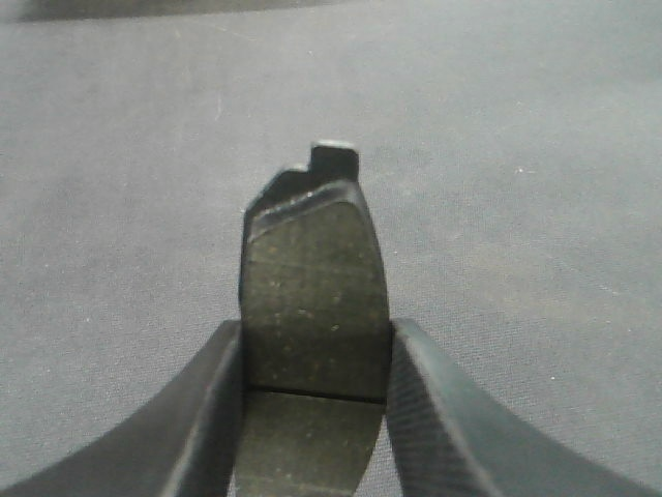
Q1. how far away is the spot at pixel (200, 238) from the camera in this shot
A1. Approximately 45.0 cm.

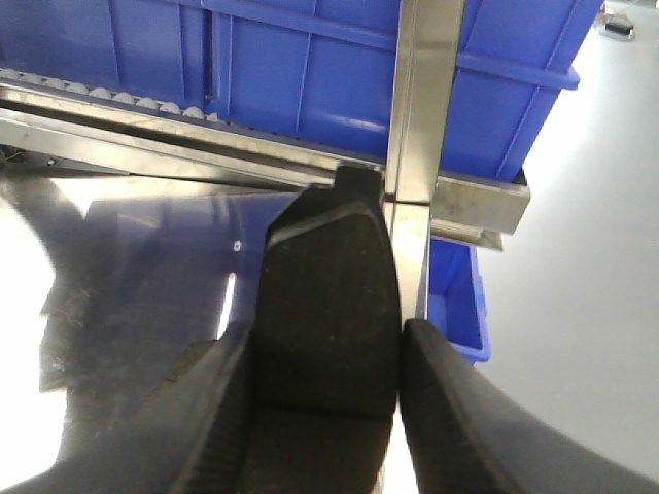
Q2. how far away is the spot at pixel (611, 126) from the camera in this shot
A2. Approximately 269.2 cm.

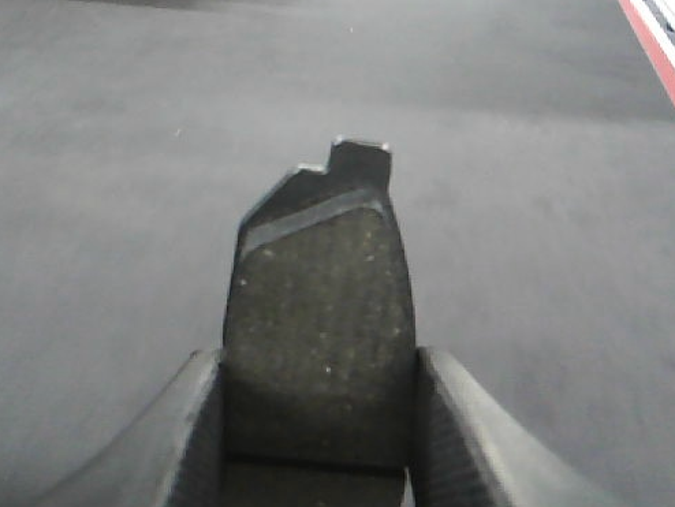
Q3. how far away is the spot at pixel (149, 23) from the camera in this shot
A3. Approximately 104.4 cm.

